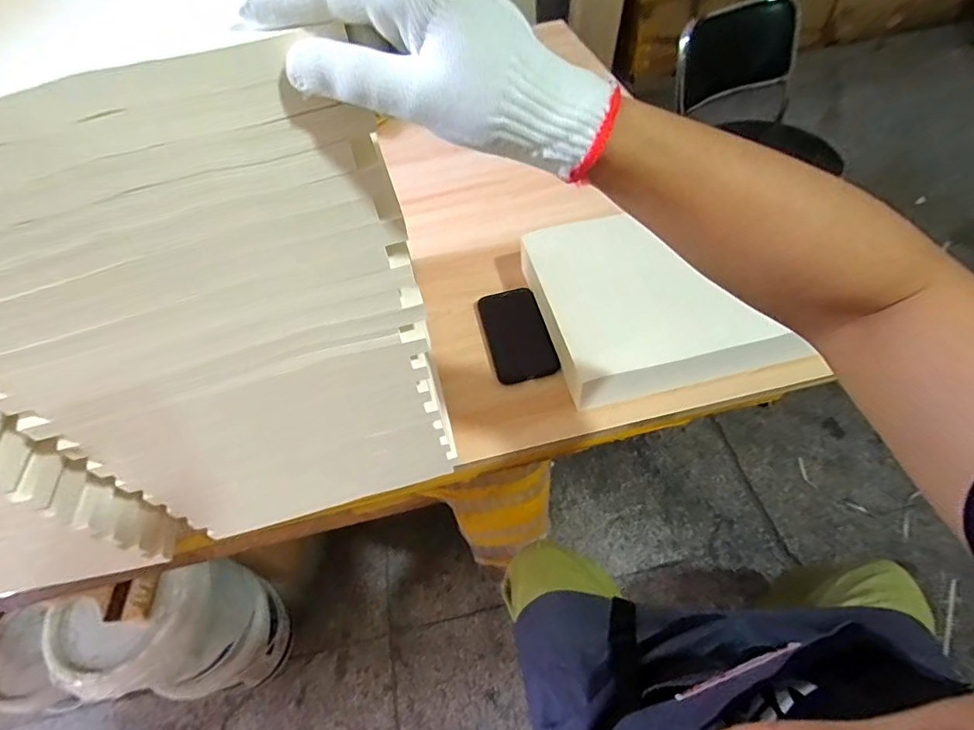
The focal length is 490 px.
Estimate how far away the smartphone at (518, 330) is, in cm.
63.4
